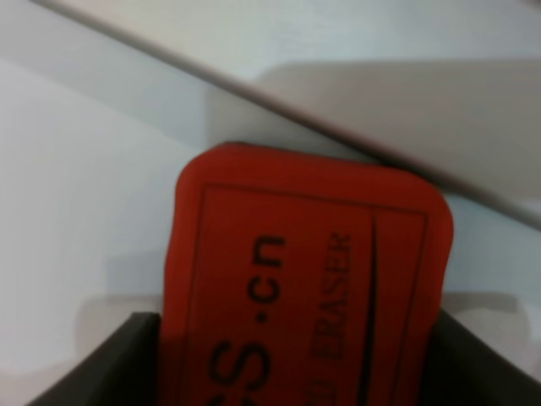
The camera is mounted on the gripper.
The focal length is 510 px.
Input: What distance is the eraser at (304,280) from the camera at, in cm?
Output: 10.2 centimeters
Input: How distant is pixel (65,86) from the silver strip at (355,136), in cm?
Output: 6.7 centimeters
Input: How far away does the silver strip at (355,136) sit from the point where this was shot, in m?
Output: 0.119 meters
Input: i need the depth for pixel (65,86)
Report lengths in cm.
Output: 11.8 centimeters
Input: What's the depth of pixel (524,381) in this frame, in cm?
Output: 8.4 centimeters
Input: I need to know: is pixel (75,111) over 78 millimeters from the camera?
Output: yes
